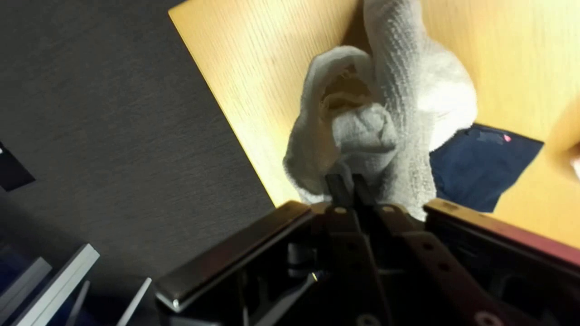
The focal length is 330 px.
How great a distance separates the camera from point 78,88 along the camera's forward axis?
1.410 metres

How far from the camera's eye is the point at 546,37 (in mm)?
373

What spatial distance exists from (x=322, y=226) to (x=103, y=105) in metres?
1.578

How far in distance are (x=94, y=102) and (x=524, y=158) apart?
5.086 feet

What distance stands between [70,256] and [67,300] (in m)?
0.312

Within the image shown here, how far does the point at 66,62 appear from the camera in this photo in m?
1.357

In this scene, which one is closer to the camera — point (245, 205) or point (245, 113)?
point (245, 113)

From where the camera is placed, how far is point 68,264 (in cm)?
183.9

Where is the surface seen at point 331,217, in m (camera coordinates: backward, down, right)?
(-0.122, 0.020, 0.015)

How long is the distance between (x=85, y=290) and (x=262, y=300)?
2.508 m

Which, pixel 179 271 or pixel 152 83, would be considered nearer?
pixel 179 271

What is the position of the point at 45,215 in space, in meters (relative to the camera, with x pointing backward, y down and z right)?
(-1.858, 0.285, -1.367)

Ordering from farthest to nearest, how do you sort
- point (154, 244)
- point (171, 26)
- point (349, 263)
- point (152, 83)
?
point (154, 244) > point (152, 83) > point (171, 26) > point (349, 263)

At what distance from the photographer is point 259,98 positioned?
463mm

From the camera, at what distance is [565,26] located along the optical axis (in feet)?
1.197

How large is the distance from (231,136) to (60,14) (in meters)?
0.778

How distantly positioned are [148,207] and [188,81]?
0.760 metres

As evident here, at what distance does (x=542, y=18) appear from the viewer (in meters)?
0.364

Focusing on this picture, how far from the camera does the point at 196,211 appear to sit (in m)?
1.684

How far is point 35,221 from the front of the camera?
189.1cm

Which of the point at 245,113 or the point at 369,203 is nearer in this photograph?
the point at 369,203

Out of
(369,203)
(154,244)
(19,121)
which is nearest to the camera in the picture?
(369,203)

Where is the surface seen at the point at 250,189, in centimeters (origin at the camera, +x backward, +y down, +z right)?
(-155.6, 11.8, -18.7)
